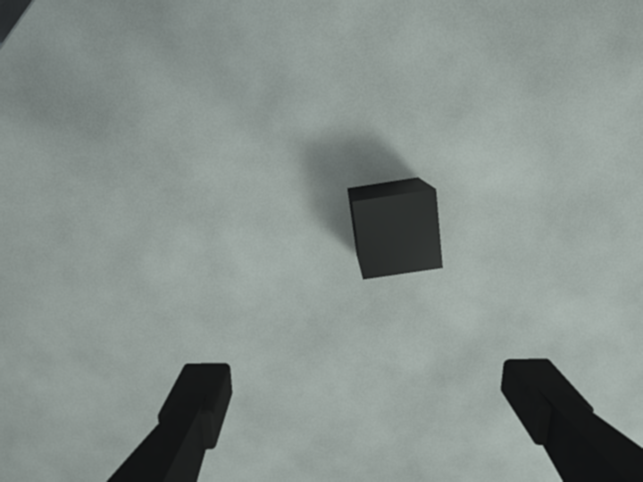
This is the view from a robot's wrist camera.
Give me the depth of the spot at [60, 190]. Use centimeters. No need to be exact. 19 cm, roughly.
Which one is deeper in the image, the cube at [396, 228] or the spot at [146, 289]? The spot at [146, 289] is farther.
What's the depth to the spot at [613, 229] (centimeters)? No need to be exact. It's about 20 cm away.
From this vantage point, how far off is the spot at [601, 20] (centimeters)? No need to be exact. Somewhere near 18 cm.
Is the separation between the spot at [94, 151] and the camera under 14 cm? (yes/no) No.
Please report the distance between the lens and the spot at [439, 96]. Use centimeters. No need to be exact. Close to 18 cm.
The spot at [236, 267]: more than 30 cm from the lens or not? (yes/no) No.
